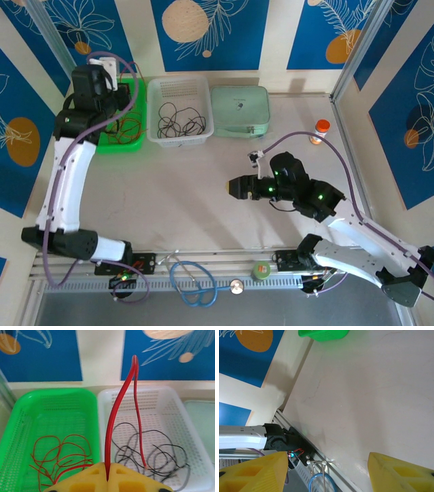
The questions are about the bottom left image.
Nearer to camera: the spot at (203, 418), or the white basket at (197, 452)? white basket at (197, 452)
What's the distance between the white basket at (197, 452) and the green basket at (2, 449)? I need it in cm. 51.3
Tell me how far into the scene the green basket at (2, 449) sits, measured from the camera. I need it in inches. 16.6
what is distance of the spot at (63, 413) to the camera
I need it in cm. 60.5
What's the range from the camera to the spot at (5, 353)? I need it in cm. 45.1
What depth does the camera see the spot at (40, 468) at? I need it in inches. 19.0
